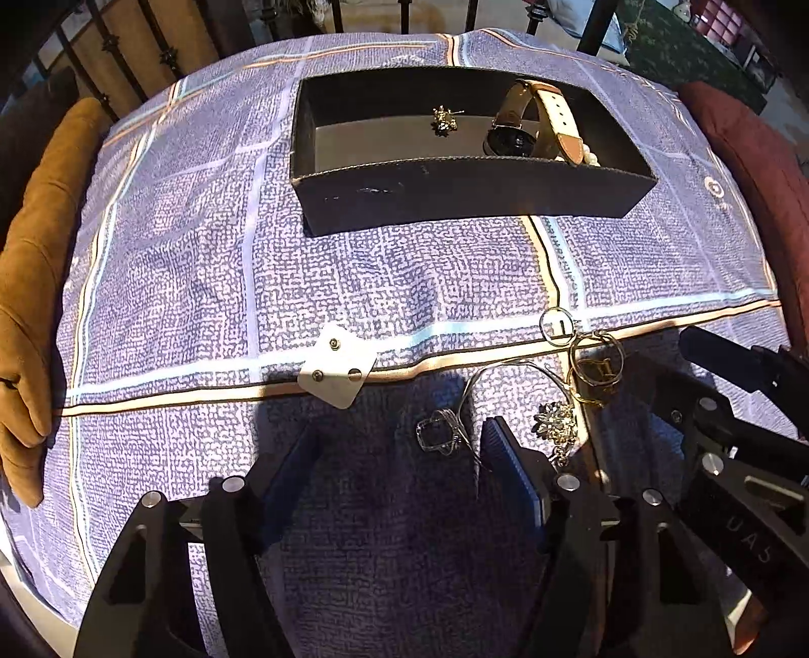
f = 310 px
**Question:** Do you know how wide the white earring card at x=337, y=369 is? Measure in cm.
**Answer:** Just about 2.6 centimetres.

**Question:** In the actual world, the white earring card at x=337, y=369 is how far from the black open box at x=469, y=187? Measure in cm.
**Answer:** They're about 9.9 centimetres apart.

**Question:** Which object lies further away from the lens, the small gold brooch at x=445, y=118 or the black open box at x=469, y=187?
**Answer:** the small gold brooch

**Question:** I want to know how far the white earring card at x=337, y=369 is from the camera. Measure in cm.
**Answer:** About 12.5 centimetres from the camera.

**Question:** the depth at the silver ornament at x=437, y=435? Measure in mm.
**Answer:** Depth: 119 millimetres.

